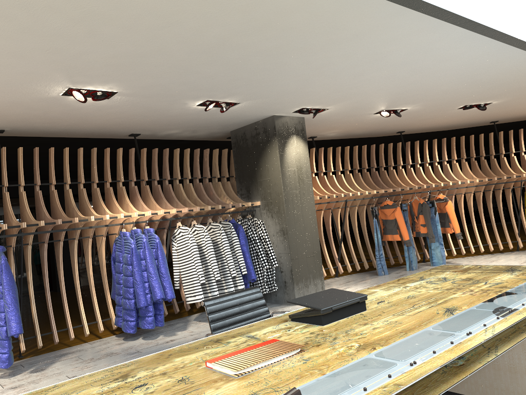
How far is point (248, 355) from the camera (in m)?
1.846
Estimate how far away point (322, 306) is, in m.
2.409
